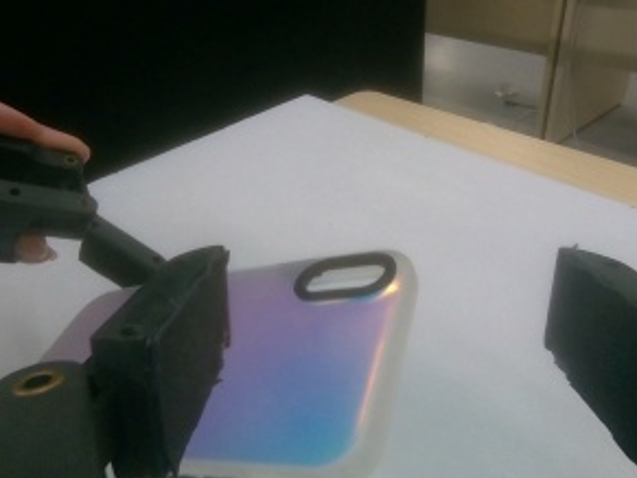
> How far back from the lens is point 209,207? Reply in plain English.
The depth is 0.417 meters.
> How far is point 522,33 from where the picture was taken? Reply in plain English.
It's 1.581 meters away.
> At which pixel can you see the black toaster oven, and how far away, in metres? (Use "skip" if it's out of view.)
skip
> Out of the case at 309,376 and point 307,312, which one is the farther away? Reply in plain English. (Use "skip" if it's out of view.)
My answer is point 307,312.
